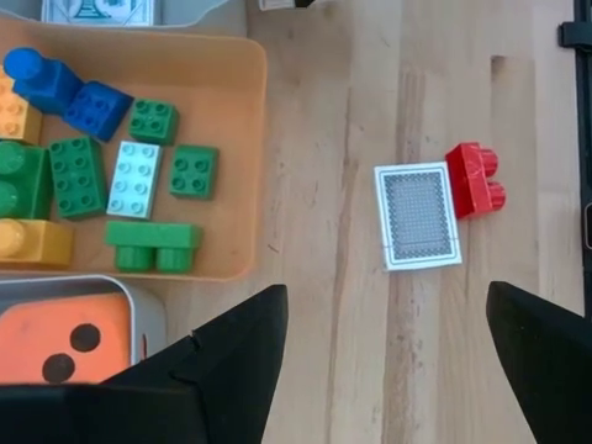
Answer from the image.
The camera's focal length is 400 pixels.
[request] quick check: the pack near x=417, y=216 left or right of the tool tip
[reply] right
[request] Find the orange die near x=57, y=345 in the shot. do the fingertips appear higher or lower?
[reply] higher
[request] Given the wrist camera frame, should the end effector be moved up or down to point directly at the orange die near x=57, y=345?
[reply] down
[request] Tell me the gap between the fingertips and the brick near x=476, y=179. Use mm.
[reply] about 258 millimeters
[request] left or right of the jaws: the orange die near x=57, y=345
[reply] left
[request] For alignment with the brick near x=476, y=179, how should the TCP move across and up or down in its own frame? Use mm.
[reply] 98 millimeters to the right and 23 millimeters down
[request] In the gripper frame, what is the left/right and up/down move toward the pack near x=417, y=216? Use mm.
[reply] 48 millimeters to the right and 54 millimeters down
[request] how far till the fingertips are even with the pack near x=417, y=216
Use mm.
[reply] about 231 millimeters
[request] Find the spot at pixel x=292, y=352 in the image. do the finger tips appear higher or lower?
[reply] higher
